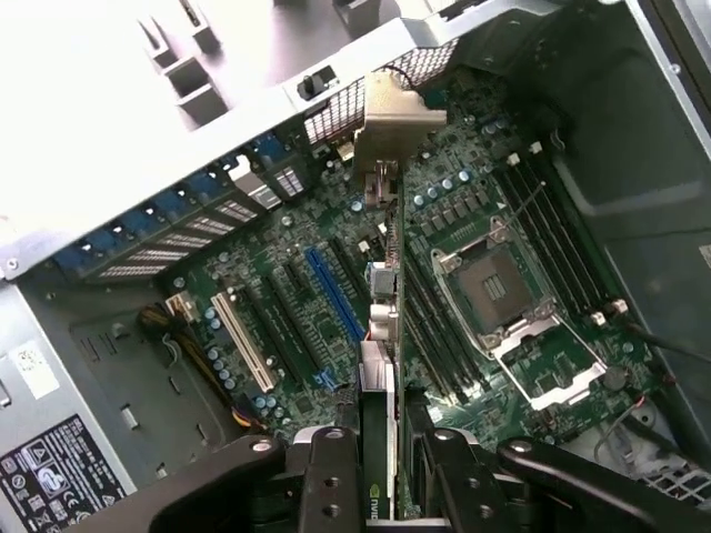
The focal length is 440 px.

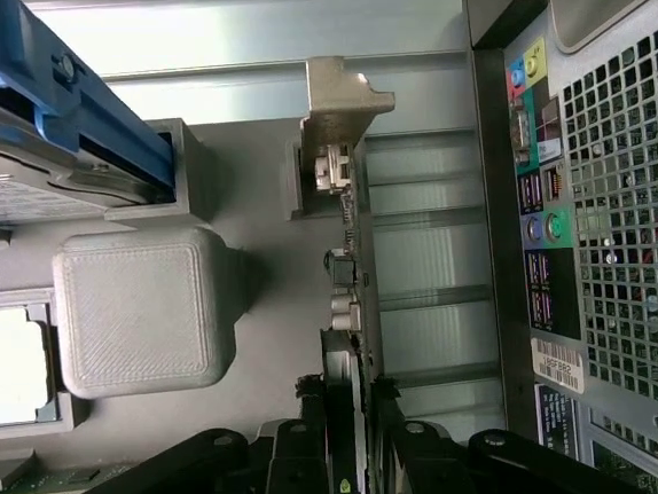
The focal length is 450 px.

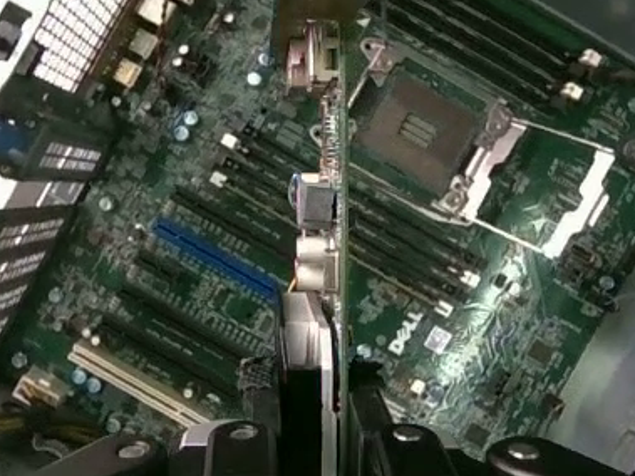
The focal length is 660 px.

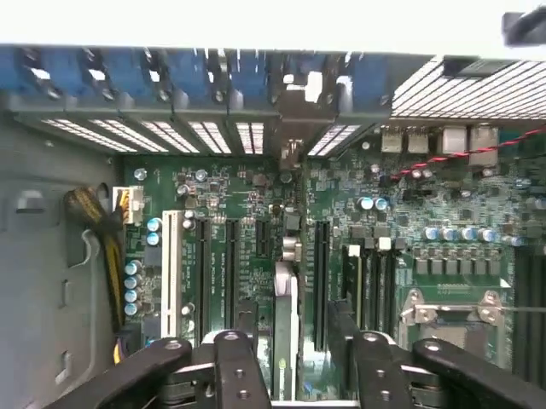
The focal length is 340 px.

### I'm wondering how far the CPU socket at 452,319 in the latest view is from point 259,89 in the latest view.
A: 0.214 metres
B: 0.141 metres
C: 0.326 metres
A

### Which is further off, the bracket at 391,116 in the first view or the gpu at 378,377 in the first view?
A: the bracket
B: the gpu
B

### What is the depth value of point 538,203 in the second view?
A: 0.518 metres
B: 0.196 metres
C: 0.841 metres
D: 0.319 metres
B

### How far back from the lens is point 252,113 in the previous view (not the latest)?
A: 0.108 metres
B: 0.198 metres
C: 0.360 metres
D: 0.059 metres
C

